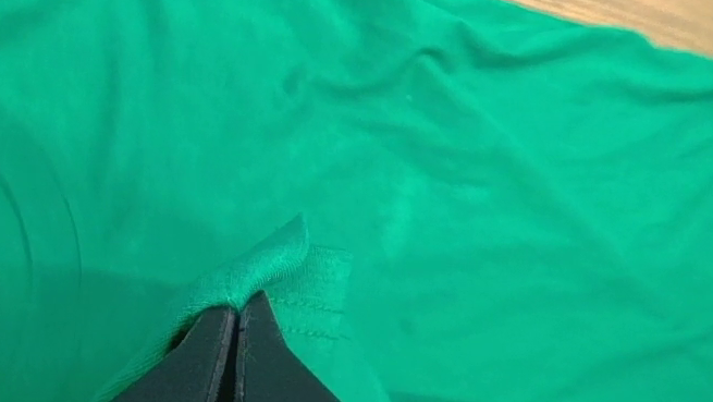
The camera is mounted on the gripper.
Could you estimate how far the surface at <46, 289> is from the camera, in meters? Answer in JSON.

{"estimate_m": 0.274}

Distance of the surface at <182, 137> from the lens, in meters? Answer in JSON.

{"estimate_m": 0.317}

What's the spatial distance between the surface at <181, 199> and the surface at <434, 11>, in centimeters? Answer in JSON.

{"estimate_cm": 17.7}

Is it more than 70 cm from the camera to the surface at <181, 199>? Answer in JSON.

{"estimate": false}

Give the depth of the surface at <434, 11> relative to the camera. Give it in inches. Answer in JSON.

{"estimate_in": 15.4}

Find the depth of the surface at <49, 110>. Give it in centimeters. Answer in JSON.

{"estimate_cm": 29.2}

